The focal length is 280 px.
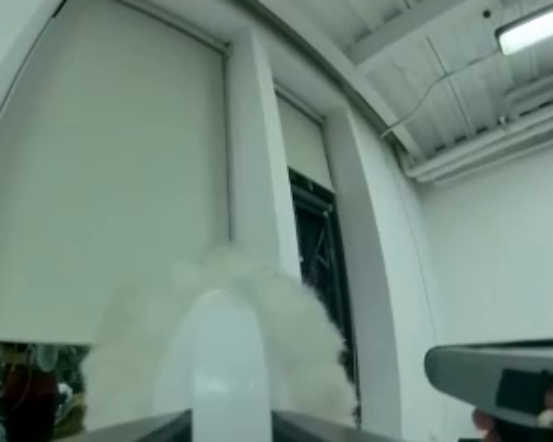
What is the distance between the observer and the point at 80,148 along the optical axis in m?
0.674

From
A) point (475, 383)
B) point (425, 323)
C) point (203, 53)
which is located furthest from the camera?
point (425, 323)

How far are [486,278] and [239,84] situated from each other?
8.115ft

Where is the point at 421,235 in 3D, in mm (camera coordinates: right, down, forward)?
(1265, 100, 2374)

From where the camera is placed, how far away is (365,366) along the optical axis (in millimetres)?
1343

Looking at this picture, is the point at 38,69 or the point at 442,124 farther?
the point at 442,124

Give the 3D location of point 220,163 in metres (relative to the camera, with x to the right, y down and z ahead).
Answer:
(-0.208, -0.223, 1.061)

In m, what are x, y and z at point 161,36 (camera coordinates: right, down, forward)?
(-0.473, -0.834, 1.098)

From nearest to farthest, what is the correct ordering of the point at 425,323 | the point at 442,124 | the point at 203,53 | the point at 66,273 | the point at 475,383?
the point at 475,383 < the point at 66,273 < the point at 203,53 < the point at 425,323 < the point at 442,124

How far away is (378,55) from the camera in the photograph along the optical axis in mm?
1679

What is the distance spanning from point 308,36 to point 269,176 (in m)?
1.082

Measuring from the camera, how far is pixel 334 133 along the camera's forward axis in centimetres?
190.9

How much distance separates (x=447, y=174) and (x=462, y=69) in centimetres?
102.4

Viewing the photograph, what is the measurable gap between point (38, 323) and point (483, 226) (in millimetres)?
3082

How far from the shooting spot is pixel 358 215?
165.4cm

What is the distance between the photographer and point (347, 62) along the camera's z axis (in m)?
1.711

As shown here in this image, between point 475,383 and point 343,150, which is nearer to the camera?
point 475,383

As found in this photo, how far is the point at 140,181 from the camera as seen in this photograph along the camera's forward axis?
30.60 inches

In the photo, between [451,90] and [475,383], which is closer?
[475,383]

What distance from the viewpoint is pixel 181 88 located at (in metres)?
1.063

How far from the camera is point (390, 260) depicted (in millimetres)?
1547

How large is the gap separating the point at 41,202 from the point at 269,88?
3.186ft

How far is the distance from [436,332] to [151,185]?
214.6 cm
